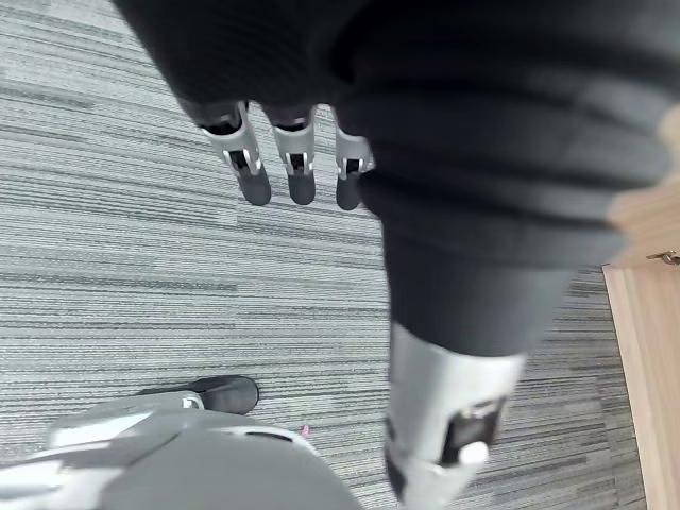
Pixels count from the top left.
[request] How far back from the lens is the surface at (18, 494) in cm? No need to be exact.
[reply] 11
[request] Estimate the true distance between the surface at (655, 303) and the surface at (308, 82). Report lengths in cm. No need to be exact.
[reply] 128
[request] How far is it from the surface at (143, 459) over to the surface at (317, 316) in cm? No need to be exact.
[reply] 50
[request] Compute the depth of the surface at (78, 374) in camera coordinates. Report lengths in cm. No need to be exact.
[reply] 47
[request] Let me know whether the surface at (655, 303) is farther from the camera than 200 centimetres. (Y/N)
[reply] N
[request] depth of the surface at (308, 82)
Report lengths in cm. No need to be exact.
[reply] 5
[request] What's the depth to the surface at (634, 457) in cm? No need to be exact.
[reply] 86
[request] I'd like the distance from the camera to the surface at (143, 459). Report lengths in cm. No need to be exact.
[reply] 12
